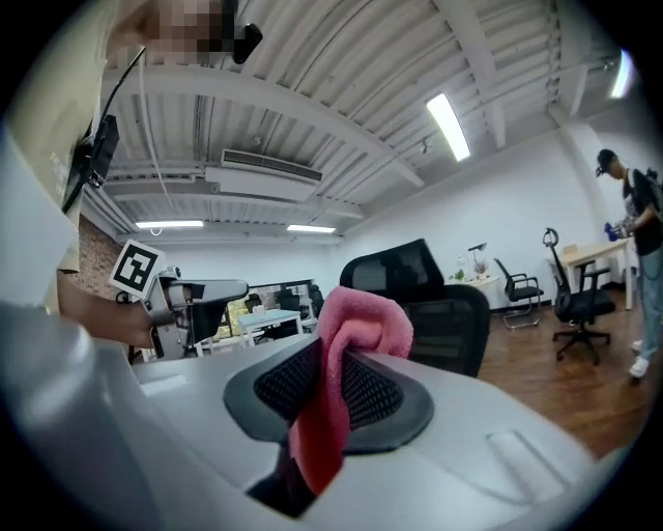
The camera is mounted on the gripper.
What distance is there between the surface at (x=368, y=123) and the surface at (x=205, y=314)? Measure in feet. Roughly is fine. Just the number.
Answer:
8
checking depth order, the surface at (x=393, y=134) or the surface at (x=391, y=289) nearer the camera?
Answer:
surface at (x=391, y=289)
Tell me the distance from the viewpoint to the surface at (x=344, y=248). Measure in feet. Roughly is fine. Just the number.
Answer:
16
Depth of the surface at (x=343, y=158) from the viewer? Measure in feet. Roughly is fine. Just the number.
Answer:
7
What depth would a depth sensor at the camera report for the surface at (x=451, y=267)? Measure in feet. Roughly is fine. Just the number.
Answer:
8
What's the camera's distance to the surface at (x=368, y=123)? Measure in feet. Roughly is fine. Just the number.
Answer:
5
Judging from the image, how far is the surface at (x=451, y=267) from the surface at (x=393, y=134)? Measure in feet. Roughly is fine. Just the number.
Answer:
8
